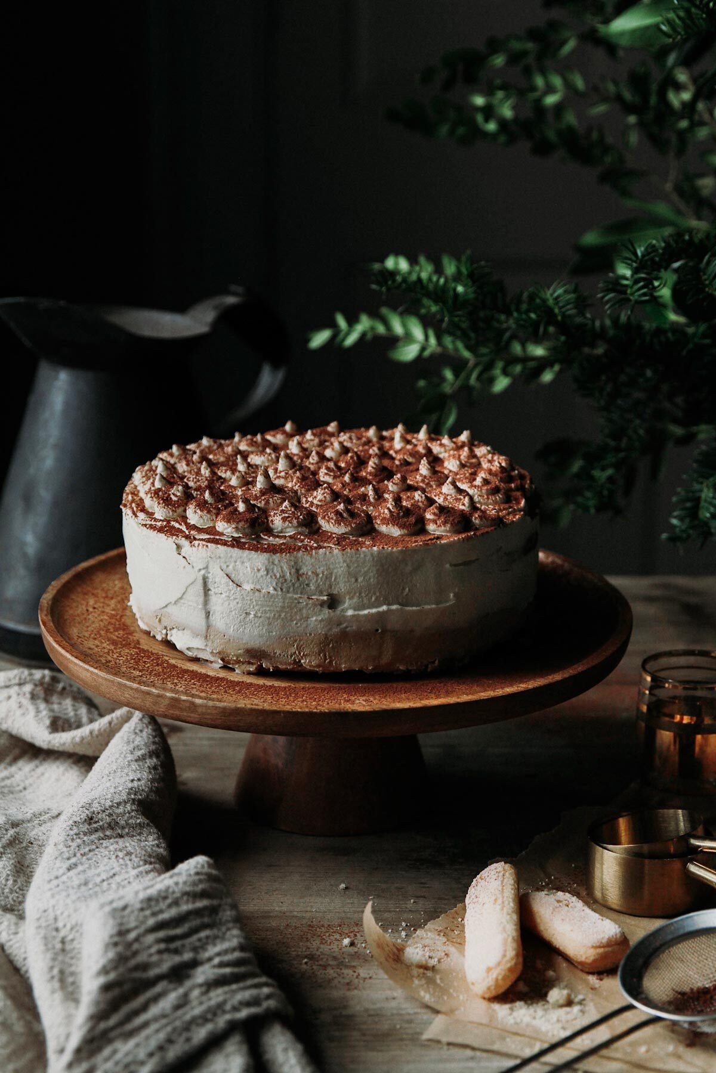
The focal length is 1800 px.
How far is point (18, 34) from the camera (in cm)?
137.7
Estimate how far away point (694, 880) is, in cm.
82.4
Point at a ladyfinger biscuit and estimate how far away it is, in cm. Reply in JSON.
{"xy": [493, 930], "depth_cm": 78.5}
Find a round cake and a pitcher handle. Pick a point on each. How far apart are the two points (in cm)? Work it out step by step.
Round cake: at (332, 547), depth ≈ 85.2 cm
Pitcher handle: at (252, 334), depth ≈ 119.5 cm
Offset in the image plane ≈ 15.1 cm
Depth offset = 119.5 - 85.2 = 34.3 cm
Straight-line distance = √(offset in the image plane² + depth offset²) = √(15.1² + 34.3²) = 37.5 cm
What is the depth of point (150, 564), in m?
0.896
